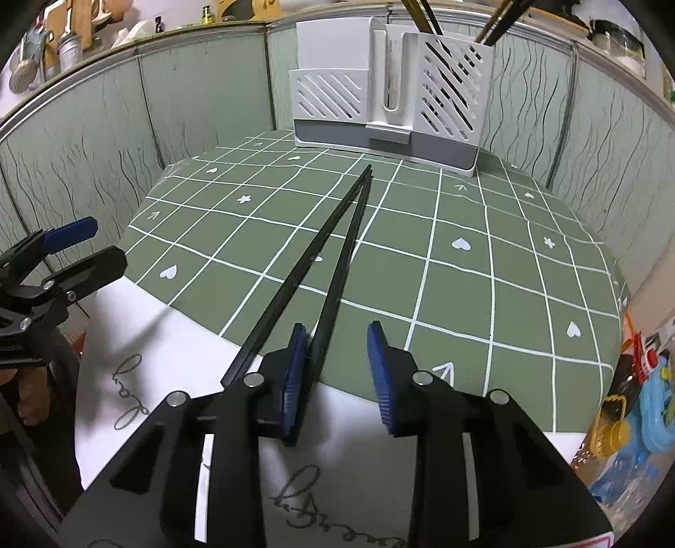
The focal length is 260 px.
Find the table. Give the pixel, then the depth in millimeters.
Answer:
(527, 295), 142 millimeters

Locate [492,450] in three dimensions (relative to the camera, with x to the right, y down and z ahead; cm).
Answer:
(4.4, 5.1, 4.9)

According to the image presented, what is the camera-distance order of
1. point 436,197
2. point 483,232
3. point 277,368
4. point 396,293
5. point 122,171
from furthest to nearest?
point 122,171 > point 436,197 > point 483,232 > point 396,293 > point 277,368

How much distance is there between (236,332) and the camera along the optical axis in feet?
0.437

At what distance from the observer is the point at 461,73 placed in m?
0.185

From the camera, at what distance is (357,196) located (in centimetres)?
22.3

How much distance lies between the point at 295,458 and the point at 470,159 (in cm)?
31.5

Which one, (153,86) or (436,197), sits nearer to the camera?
(436,197)

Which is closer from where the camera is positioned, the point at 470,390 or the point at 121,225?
the point at 470,390

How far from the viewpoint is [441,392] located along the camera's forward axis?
71 mm

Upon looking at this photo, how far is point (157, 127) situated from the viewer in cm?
50.8

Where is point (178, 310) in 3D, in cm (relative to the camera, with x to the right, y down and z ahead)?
(-10.0, 2.6, 14.3)

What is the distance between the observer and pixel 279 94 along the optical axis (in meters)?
0.736

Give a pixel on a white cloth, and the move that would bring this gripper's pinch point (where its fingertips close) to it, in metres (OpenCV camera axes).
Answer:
(177, 354), offset (-0.089, 0.011, -0.008)

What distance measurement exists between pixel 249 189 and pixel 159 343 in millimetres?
172

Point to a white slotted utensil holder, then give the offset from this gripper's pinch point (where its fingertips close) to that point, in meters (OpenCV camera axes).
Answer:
(392, 89), offset (0.064, -0.238, 0.105)

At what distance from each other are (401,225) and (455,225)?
0.047 metres

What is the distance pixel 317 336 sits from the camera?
131 mm

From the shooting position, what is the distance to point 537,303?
0.136 meters

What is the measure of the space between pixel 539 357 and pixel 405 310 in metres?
0.091
